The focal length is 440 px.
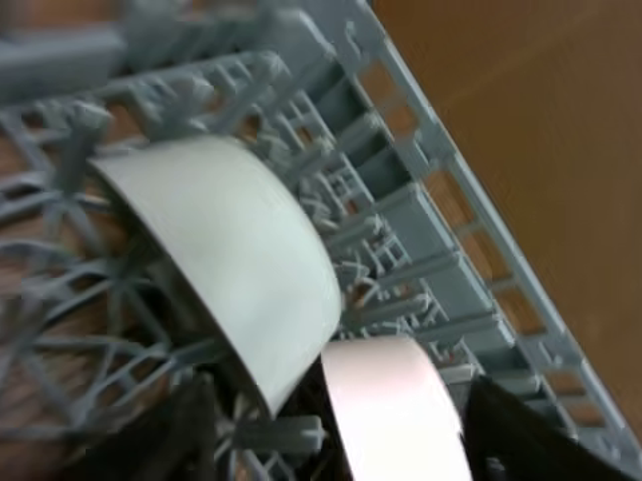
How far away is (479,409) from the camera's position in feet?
0.276

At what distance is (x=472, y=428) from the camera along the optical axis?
0.293ft

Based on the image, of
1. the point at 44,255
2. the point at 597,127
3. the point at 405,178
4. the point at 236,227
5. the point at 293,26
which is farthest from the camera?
the point at 597,127

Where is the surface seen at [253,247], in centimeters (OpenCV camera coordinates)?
(-2.4, 0.3, 15.4)

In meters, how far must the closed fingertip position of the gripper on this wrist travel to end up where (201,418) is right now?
0.029

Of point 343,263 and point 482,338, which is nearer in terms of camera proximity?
point 343,263

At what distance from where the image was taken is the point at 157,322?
230 mm

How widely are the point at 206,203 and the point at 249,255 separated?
0.023 meters

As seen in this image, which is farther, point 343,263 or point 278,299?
point 343,263

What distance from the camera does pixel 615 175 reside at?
37.5 cm

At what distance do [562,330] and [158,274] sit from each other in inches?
11.53

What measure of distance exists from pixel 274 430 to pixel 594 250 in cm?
36.1

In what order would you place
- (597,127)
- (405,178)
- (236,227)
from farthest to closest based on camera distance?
(597,127)
(405,178)
(236,227)

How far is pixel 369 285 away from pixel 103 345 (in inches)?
7.22

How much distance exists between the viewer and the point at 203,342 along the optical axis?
0.237 meters

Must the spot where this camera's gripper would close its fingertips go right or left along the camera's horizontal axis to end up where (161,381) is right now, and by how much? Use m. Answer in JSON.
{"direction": "left", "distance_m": 0.084}

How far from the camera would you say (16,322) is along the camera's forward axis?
7.68 inches

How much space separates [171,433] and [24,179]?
19.4 cm

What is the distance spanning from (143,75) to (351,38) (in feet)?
0.479

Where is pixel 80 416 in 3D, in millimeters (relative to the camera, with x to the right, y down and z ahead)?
(-107, 79, 198)

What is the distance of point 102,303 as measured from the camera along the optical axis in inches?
8.66

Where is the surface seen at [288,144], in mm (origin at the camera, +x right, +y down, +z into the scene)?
(-24, -73, 331)

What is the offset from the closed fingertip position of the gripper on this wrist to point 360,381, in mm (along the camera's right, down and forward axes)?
(13, 25, 89)

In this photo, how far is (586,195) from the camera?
0.395 m

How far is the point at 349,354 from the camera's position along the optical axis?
0.200 metres

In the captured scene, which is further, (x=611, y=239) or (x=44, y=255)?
(x=611, y=239)

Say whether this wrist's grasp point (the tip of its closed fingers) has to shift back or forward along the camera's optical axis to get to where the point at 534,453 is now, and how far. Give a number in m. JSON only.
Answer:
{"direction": "back", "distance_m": 0.033}
